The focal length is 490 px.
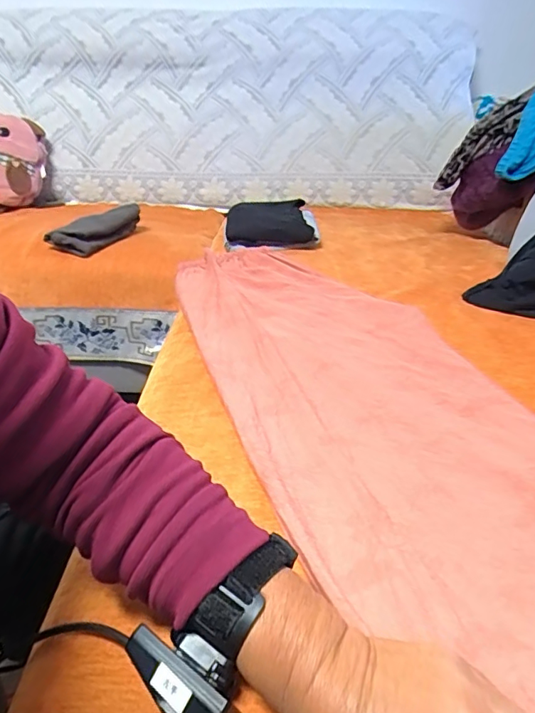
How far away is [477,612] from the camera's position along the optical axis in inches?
12.65

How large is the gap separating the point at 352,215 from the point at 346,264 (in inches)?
20.61

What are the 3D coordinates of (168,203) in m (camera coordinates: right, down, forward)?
(-0.301, -0.466, 1.505)

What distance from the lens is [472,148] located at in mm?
1079

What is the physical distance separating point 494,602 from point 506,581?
0.82 inches

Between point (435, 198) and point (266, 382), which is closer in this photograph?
point (266, 382)

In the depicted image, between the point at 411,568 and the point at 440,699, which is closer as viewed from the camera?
the point at 440,699

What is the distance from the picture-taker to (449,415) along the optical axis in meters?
0.498

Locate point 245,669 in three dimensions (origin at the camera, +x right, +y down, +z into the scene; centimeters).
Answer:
(-1.2, 16.1, 25.4)

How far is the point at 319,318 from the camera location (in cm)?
70.8

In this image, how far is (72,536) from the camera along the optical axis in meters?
0.292

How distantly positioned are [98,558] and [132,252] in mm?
851

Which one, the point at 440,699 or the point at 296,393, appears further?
the point at 296,393

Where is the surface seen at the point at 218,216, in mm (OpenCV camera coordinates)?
(-150, -424, 1496)

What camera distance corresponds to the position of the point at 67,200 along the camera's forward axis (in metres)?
1.481

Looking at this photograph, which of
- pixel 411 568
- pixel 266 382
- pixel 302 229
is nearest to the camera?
pixel 411 568

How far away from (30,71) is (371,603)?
1812 mm

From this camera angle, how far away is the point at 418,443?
0.464 metres

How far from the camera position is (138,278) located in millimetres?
1002

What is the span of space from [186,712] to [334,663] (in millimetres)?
82

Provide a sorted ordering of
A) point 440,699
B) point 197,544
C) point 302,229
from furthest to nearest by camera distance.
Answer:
1. point 302,229
2. point 197,544
3. point 440,699

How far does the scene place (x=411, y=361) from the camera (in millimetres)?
589

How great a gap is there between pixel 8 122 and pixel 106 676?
1.504m
